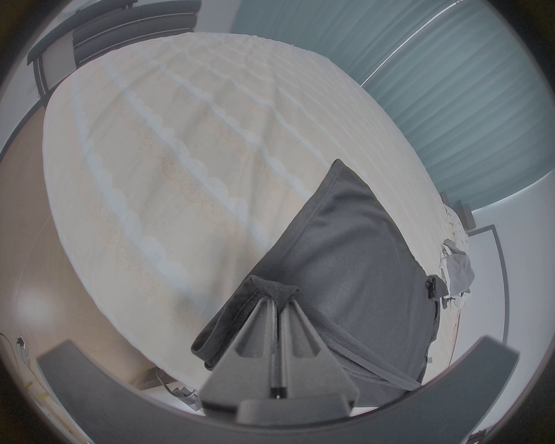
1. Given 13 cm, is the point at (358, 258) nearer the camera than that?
no
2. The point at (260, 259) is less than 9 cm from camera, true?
no
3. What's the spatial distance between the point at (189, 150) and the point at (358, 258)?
23.2 cm
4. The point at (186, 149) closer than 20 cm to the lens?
yes
